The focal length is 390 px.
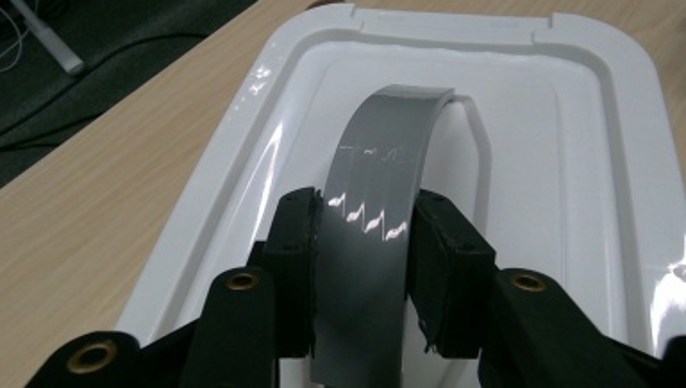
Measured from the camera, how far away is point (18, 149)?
1220 mm

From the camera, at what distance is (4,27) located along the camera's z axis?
5.247 ft

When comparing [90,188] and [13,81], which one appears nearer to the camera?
[90,188]

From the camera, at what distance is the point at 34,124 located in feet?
4.179

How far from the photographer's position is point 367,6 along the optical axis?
0.420 metres

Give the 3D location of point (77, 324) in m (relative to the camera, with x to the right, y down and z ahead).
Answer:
(-0.185, 0.091, 0.259)

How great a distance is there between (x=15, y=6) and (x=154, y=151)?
1863 millimetres

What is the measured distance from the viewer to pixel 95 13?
159.3 centimetres

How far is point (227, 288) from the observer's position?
0.067 meters

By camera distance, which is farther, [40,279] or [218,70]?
[218,70]

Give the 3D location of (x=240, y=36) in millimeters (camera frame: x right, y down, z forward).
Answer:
(-111, -169, 413)

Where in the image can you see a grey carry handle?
(376, 210)

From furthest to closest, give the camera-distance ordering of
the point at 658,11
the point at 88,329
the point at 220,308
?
the point at 658,11 > the point at 88,329 > the point at 220,308

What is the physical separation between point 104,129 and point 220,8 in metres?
1.372

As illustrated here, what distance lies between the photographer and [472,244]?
79 millimetres

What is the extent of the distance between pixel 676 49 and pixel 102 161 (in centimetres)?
51.1

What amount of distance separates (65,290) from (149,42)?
4.764 ft

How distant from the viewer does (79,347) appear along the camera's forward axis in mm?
56
